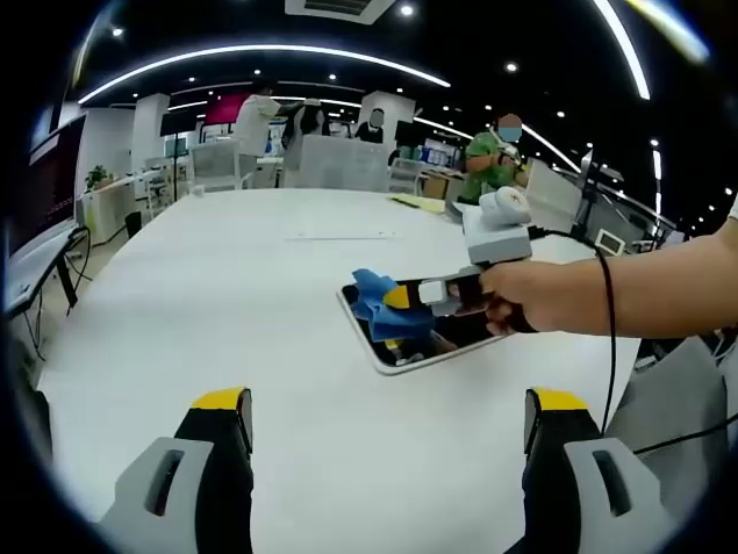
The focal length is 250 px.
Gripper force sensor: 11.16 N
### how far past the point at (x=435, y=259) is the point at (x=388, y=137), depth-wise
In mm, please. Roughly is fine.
4450 millimeters

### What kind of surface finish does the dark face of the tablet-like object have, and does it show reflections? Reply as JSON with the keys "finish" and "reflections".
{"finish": "glossy", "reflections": true}

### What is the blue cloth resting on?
The dark, shiny tablet-like object

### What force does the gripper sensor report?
11.16 N

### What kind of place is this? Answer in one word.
Office

